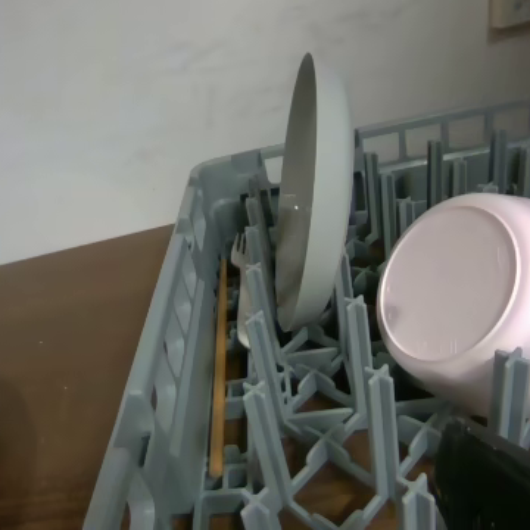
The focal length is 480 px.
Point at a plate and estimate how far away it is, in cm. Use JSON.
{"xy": [315, 192], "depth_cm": 24.0}
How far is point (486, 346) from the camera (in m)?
0.207
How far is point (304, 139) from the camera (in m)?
0.358
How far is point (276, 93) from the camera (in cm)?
56.3
